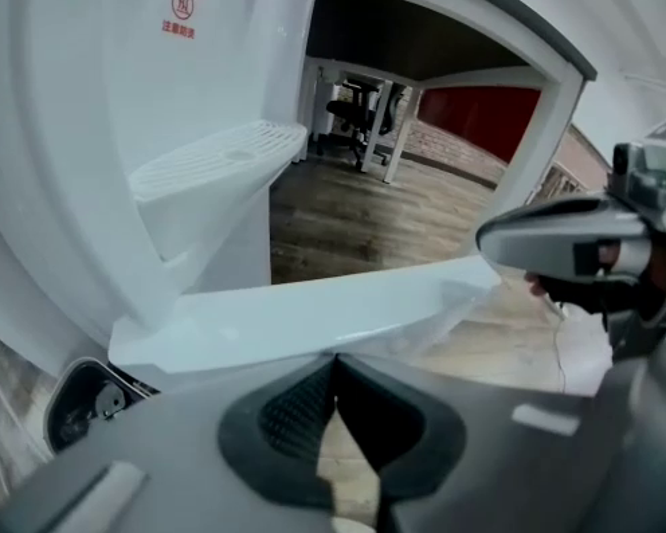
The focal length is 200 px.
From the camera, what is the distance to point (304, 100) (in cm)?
105.5

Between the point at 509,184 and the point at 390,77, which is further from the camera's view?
the point at 390,77

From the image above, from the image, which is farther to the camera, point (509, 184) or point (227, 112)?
point (509, 184)

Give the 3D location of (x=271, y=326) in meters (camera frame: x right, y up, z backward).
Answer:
(-0.035, -0.035, -0.112)

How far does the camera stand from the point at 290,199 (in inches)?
37.58

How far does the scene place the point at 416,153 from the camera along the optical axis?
210.4 cm

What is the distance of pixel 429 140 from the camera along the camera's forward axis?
1.961 metres

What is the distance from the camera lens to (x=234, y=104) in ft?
0.427

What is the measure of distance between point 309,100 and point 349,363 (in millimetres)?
1619

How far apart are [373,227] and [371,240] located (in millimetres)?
109

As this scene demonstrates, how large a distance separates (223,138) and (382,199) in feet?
3.740

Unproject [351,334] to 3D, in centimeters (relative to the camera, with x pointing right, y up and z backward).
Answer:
(1.1, -4.1, -11.7)

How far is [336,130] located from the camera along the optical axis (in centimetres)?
198.8

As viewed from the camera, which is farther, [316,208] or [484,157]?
[484,157]

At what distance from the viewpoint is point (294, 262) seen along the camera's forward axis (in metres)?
0.674

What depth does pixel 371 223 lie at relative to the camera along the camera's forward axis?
3.062 ft

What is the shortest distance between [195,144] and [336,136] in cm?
229.5

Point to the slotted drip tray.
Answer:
(219, 159)
